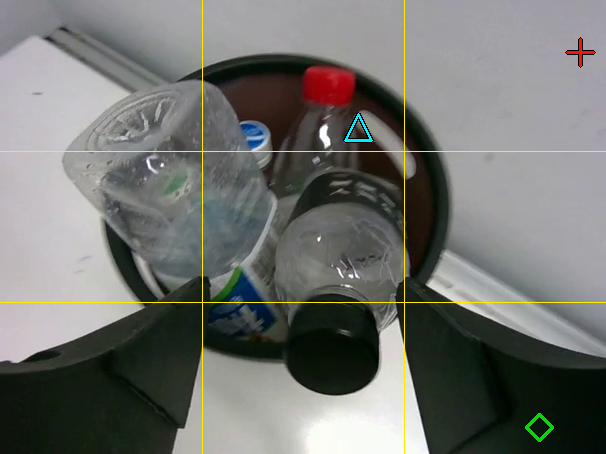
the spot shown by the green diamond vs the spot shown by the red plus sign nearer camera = The spot shown by the green diamond.
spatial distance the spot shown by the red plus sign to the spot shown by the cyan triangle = 15.5 cm.
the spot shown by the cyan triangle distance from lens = 27.5 cm.
